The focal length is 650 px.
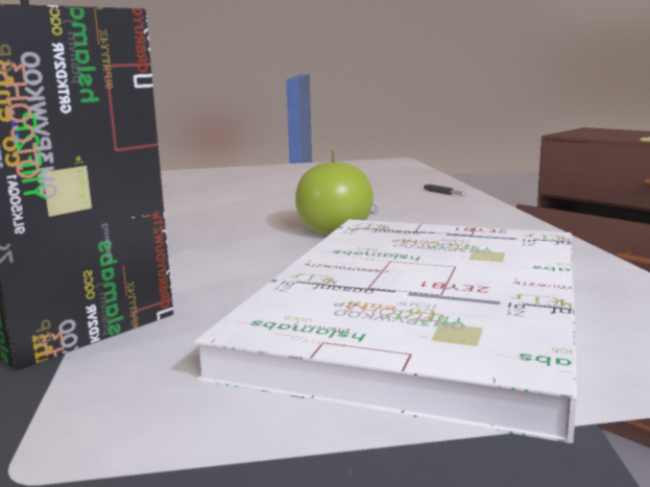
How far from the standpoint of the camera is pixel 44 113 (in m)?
0.299

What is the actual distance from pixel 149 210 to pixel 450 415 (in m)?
0.191

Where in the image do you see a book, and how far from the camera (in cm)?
(415, 327), 30.3 cm

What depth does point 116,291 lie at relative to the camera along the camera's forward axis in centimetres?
34.4

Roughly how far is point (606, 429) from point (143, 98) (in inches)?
62.02

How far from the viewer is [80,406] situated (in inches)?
10.96

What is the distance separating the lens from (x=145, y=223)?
35.0 cm

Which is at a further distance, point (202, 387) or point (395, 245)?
point (395, 245)

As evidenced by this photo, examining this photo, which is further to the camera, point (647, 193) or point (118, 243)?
point (647, 193)

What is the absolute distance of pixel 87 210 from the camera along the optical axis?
0.323m

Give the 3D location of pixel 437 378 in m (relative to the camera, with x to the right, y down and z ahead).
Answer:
(0.044, 0.053, 0.257)

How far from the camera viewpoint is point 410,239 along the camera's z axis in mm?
447

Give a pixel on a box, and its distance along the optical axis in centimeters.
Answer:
[54,171], 30.8 centimeters

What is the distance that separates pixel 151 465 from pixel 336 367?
8.3 centimetres

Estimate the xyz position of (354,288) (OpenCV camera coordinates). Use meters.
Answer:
(0.016, 0.024, 0.355)

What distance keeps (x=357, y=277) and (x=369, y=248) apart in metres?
0.059

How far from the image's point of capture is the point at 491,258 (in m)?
0.402

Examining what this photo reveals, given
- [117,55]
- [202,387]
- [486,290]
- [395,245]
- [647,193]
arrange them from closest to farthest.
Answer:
[202,387], [117,55], [486,290], [395,245], [647,193]

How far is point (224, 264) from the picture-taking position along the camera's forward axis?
46.7cm
